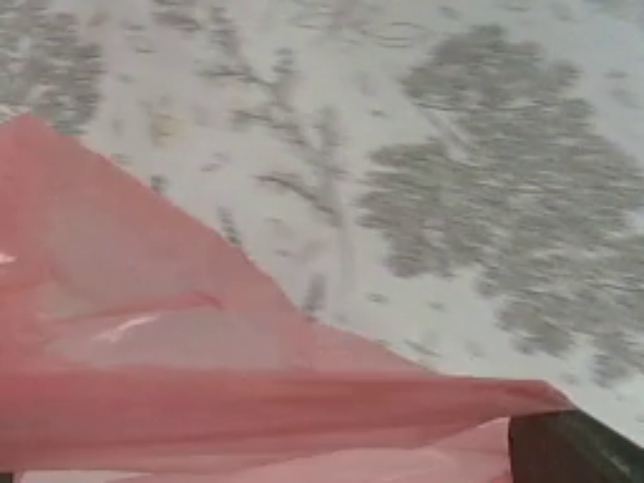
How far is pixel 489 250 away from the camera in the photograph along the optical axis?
0.34 m

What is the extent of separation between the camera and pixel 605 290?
0.33m

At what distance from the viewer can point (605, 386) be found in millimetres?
331

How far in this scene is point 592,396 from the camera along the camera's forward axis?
0.33m

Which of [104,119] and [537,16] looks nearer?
[537,16]

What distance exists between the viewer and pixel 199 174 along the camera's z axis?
0.36 m

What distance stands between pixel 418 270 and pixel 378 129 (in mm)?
51

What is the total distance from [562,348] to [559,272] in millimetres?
25

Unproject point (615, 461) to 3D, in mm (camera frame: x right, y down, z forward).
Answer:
(34, 25, 114)

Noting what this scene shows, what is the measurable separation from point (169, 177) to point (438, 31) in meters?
0.11

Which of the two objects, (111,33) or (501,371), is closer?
(501,371)

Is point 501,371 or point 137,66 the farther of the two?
point 137,66

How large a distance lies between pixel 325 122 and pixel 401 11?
46mm

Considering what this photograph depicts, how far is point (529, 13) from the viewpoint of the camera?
0.34 metres

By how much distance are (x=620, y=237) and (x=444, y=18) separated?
0.10m

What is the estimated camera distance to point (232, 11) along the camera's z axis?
0.36 m

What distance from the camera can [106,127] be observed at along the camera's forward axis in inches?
14.73

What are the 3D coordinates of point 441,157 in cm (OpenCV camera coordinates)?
(4.1, -2.9, 34.6)

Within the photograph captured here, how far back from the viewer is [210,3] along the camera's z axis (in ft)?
1.20

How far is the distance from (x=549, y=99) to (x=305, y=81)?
0.09m

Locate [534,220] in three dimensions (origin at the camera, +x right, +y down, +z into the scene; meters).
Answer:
(0.071, -0.007, 0.338)
